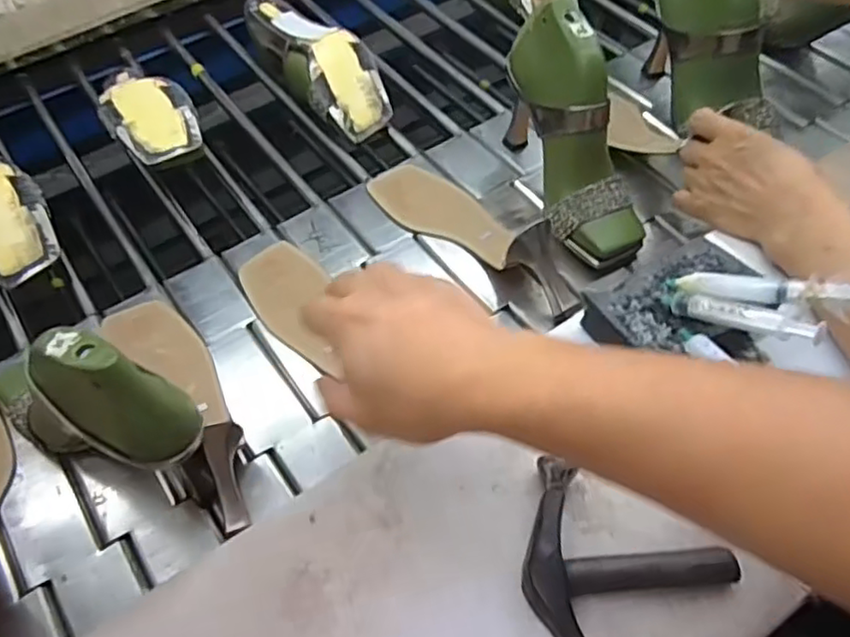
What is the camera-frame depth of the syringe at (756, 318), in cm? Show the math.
Opposite edges: (668, 302), (823, 335)
Actual size parallel to the image plane: about 11.0 cm
Size in pixels = sqrt((823 - 668)^2 + (335 - 302)^2) = 158 px
Focal length: about 640 px
Depth = focal length * actual size / size in pixels = 640 * 11.0 / 158 = 44.6 cm
